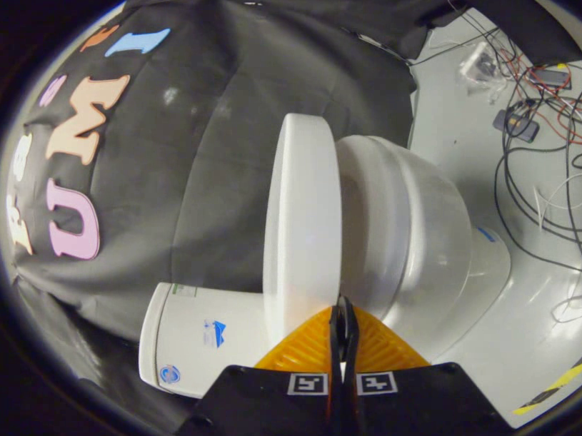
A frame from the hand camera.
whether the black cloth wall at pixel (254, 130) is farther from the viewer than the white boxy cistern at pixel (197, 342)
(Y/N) Y
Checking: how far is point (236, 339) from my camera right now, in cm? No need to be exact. 41 cm
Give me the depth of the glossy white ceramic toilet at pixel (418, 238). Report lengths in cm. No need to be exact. 16 cm
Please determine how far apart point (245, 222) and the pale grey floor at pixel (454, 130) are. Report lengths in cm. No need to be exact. 71 cm
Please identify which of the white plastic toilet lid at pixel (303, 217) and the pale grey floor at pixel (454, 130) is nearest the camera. the white plastic toilet lid
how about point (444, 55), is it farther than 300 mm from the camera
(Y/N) Y
